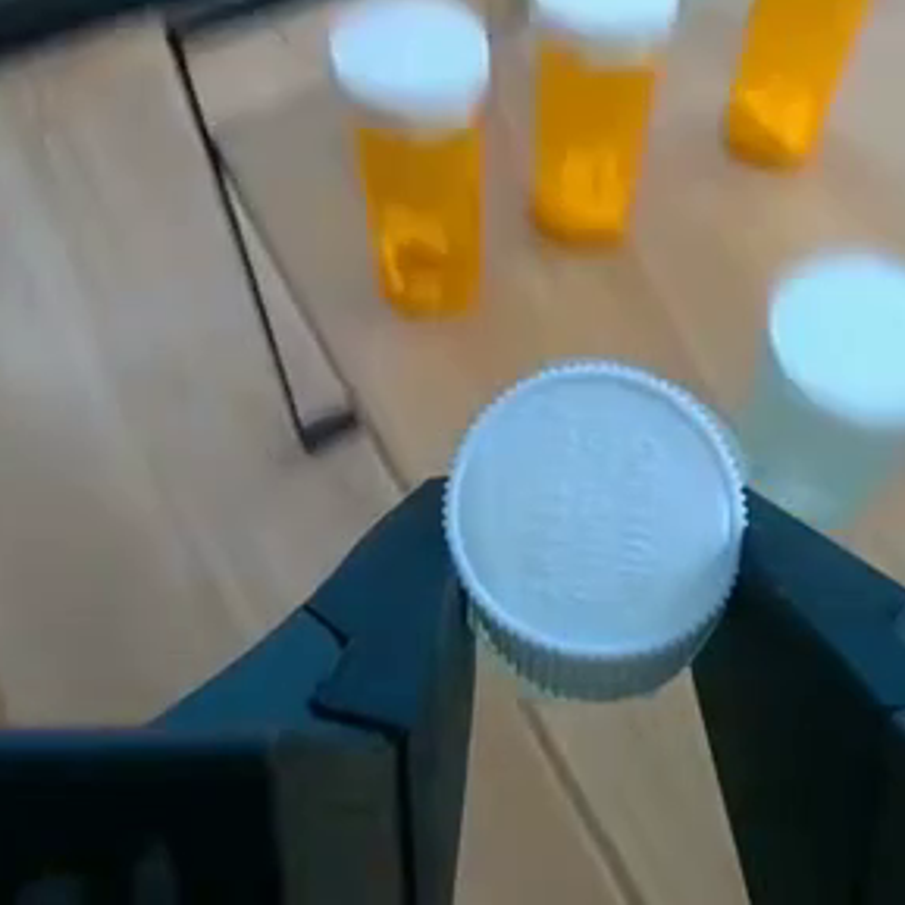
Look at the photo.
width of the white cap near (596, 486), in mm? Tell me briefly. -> Width-wise, the white cap near (596, 486) comes in at 25 mm.
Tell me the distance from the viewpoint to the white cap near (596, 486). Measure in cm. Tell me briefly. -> Along the camera's viewing axis, the white cap near (596, 486) is 8.5 cm out.
